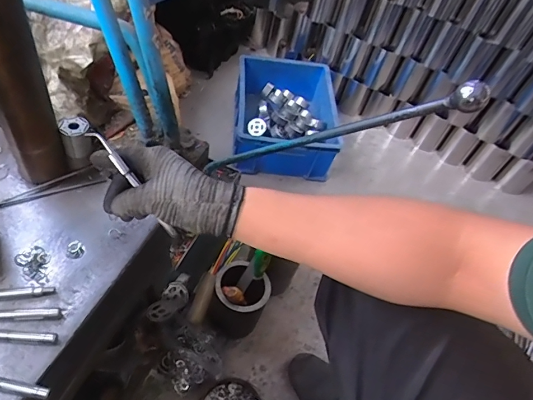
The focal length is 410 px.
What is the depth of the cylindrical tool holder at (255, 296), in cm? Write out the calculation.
Edge pixels: (248, 261), (214, 329)
True size ≈ 15.9 cm
Size in pixels = sqrt((248 - 214)^2 + (329 - 261)^2) = 76 px
Distance = focal length * true size / size in pixels = 410 * 15.9 / 76 = 85.8 cm
